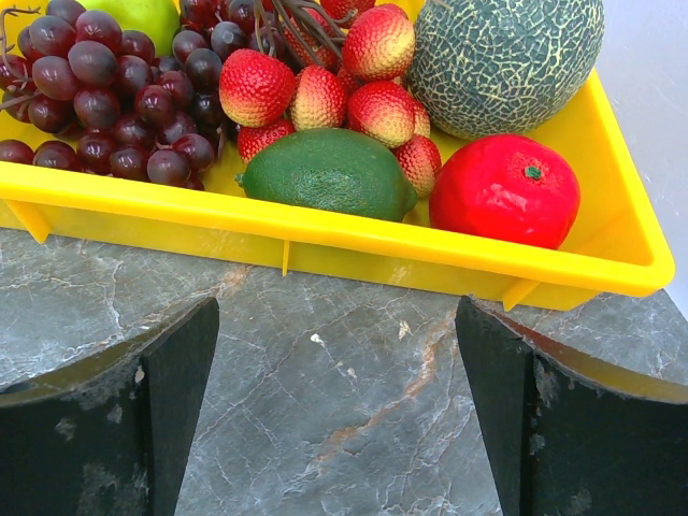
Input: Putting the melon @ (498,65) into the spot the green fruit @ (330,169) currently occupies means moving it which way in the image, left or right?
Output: left
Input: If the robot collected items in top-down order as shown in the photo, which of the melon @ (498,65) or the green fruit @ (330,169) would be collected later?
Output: the green fruit
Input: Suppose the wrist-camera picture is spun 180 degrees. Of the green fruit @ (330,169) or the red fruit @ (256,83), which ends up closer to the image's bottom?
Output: the red fruit
